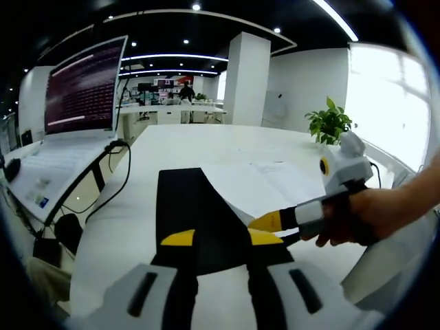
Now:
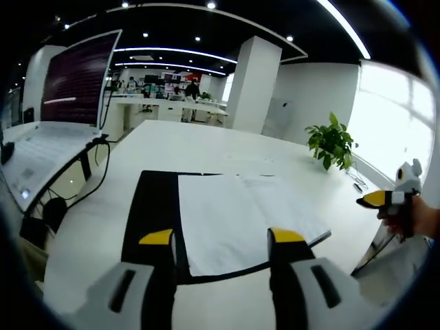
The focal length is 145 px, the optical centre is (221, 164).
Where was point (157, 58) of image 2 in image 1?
[147, 65]
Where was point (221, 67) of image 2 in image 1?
[212, 67]
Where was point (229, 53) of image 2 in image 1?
[219, 52]
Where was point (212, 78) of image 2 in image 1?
[205, 79]
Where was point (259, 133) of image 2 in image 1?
[259, 125]
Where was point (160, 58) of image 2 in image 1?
[150, 65]
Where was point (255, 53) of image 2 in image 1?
[245, 49]
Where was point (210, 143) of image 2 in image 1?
[217, 139]
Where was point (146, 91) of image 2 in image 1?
[141, 99]
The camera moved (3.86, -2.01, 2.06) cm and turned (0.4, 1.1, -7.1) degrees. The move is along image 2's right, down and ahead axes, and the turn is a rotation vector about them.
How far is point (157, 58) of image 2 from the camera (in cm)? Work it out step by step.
In image 1: (147, 65)
Lens distortion: too large to triangulate
Estimated depth ~ 457.3 cm
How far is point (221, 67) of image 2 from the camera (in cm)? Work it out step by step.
In image 1: (212, 67)
Lens distortion: too large to triangulate
Estimated depth ~ 568.7 cm
